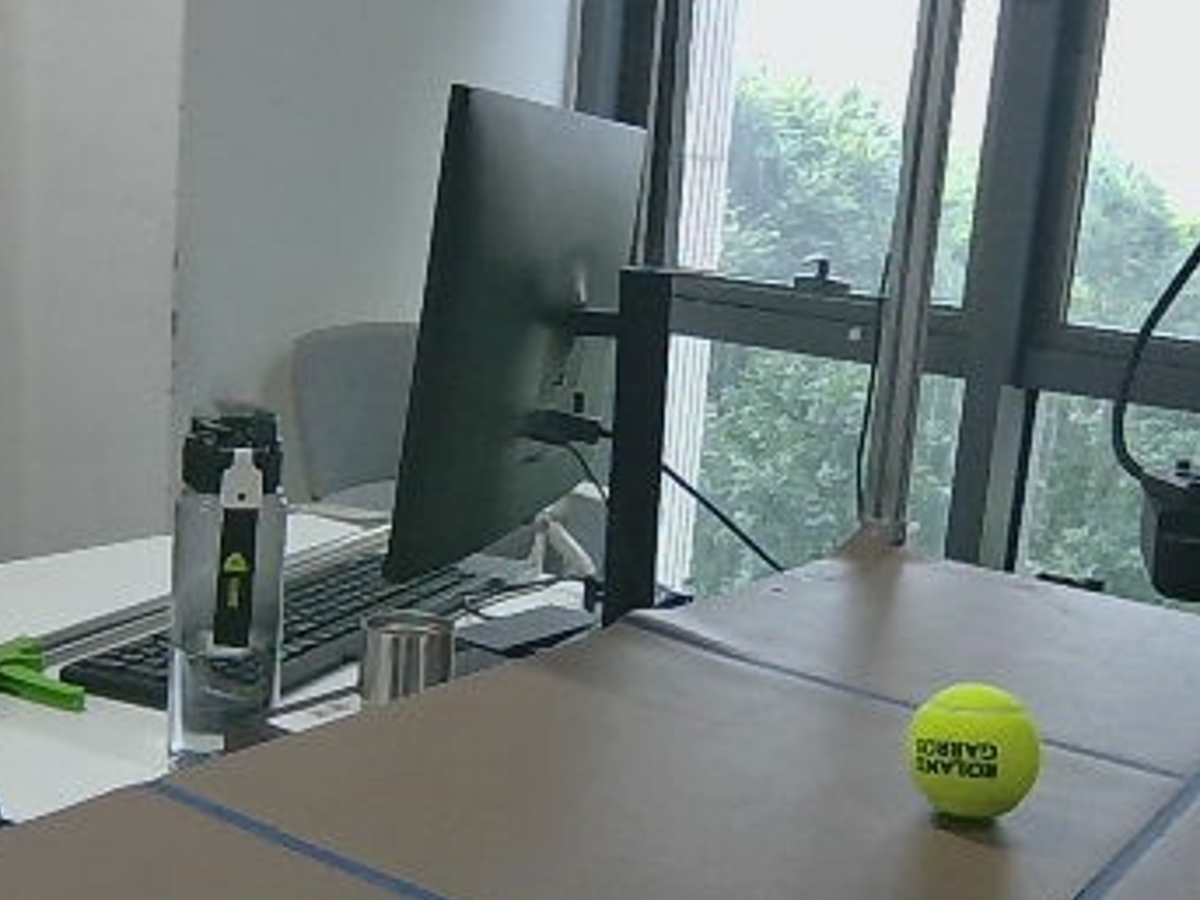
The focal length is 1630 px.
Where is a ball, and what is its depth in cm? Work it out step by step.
Position in the image: (977, 744)
Opposite edges: (907, 751), (1040, 751)
Apparent size = 1040 − 907 = 133 px
True size ≈ 6.5 cm
Distance = focal length × true size / apparent size = 1630 × 6.5 / 133 = 79.7 cm
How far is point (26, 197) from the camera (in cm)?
239.0
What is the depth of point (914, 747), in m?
0.815
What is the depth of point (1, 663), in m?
1.149
